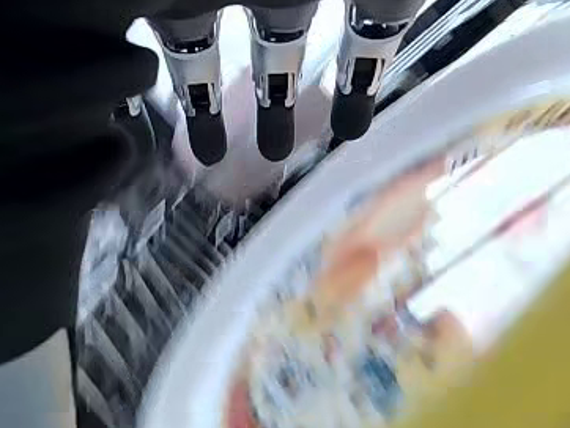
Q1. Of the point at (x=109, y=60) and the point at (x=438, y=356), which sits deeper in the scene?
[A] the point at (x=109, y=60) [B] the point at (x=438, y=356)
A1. B

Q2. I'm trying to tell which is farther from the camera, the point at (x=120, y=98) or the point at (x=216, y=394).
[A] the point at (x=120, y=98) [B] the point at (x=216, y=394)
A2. B

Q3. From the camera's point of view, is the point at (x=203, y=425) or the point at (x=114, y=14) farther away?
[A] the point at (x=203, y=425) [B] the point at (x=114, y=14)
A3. A

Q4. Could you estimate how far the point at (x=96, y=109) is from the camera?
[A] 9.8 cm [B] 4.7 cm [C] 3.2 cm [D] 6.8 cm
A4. D

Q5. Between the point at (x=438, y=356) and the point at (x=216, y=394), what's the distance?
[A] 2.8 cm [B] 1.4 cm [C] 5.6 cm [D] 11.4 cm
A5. D

